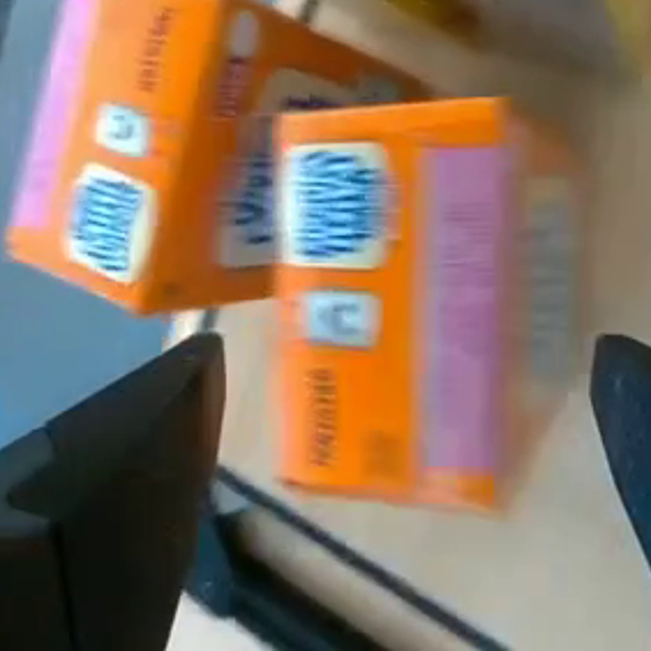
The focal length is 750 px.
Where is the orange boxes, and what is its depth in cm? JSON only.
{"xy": [393, 319], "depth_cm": 11.8}
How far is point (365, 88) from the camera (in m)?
0.206
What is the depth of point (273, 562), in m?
0.314
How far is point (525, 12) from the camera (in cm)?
18.2
